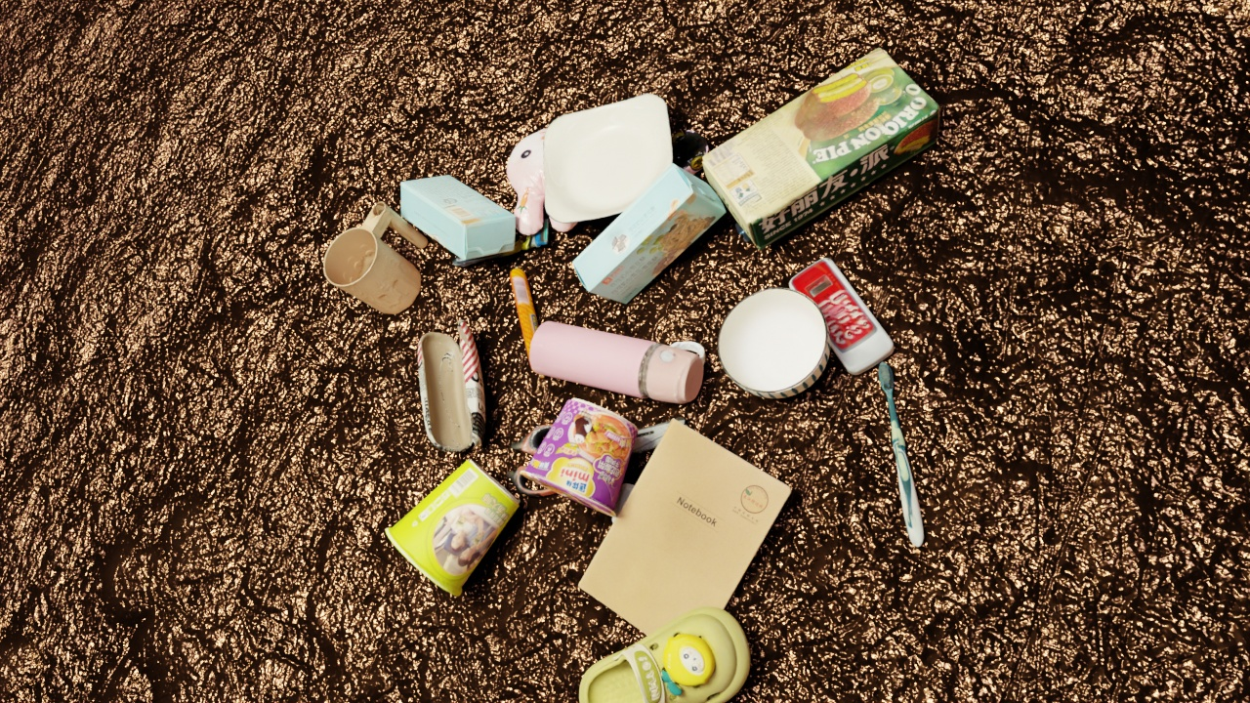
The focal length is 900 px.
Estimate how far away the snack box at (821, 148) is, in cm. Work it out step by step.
Edges: (727, 207), (921, 88)
True span parallel to the image plane ≈ 25.5 cm
Apparent span = √((921 − 727)² + (207 − 88)²) = 228 px
Depth = focal length × true span / apparent span = 900 × 25.5 / 228 = 100.7 cm
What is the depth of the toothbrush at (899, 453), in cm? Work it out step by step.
Edges: (883, 362), (917, 546)
True span parallel to the image plane ≈ 18.6 cm
Apparent span = √((917 − 883)² + (546 − 362)²) = 187 px
Depth = focal length × true span / apparent span = 900 × 18.6 / 187 = 89.5 cm
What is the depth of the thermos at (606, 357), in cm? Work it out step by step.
Edges: (531, 344), (702, 382)
True span parallel to the image plane ≈ 20.1 cm
Apparent span = √((702 − 531)² + (382 − 344)²) = 175 px
Depth = focal length × true span / apparent span = 900 × 20.1 / 175 = 103.4 cm
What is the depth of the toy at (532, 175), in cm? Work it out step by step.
Edges: (534, 132), (565, 232)
True span parallel to the image plane ≈ 13.5 cm
Apparent span = √((565 − 534)² + (232 − 132)²) = 105 px
Depth = focal length × true span / apparent span = 900 × 13.5 / 105 = 115.7 cm
